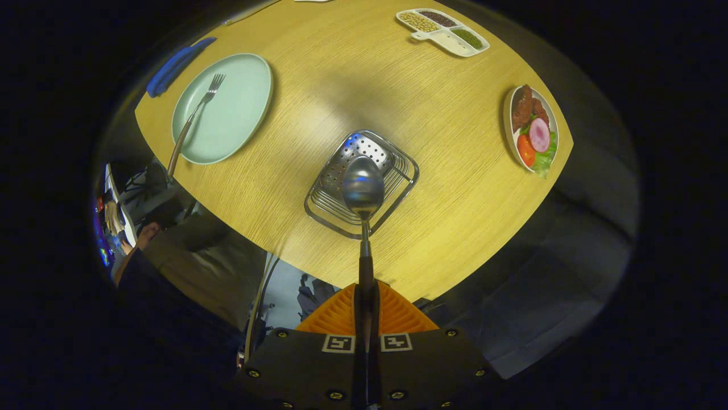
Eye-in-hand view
Input: What's the camera depth reading for point (x=336, y=173)? In cm, please.
Output: 23.9 centimetres
Input: What is the distance between the camera and point (x=427, y=169)? In cm, please.
Output: 25.9 centimetres
Input: Point (x=313, y=337) — depth? In cm, please.
Output: 6.5 centimetres
Input: I want the one farther from the camera, point (x=416, y=165) or point (x=380, y=343).
Output: point (x=416, y=165)
Input: Is point (x=248, y=152) nearer to the point the photo was taken from than point (x=478, y=195)? (yes/no)
Output: yes
Input: How far is it from point (x=313, y=337) over to point (x=380, y=343)? In cm, please.
Output: 3.1 centimetres
Input: Estimate the distance that separates point (x=416, y=165) and point (x=478, y=195). In cm, please.
Output: 13.8 centimetres
